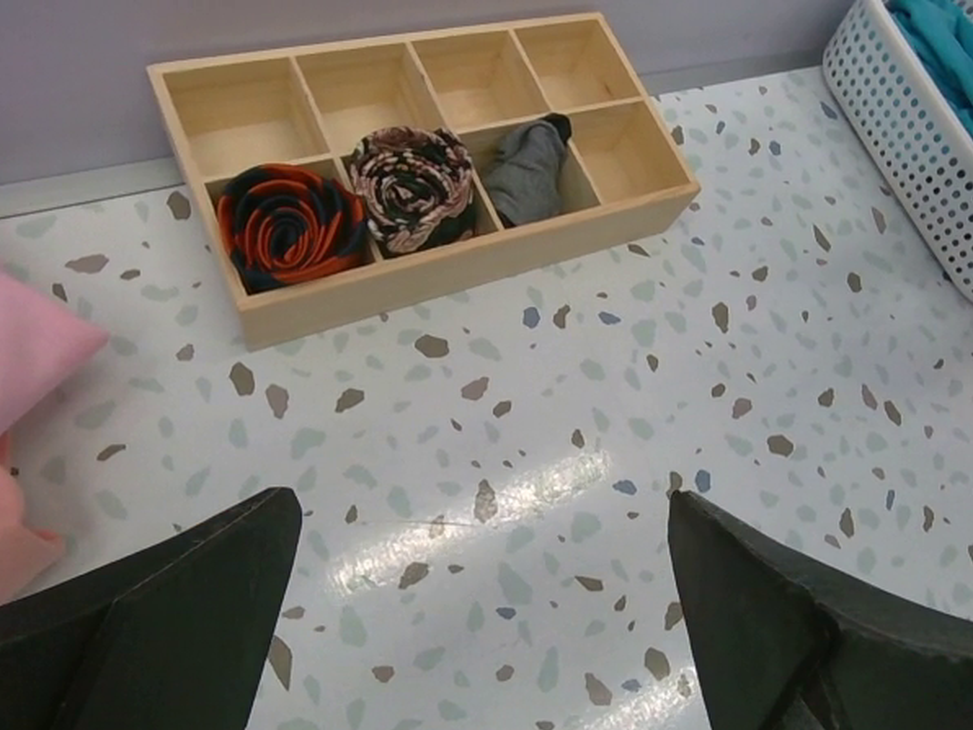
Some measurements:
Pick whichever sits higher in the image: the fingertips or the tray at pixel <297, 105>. the tray at pixel <297, 105>
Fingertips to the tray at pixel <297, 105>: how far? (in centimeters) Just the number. 34.1
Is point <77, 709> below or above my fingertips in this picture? below
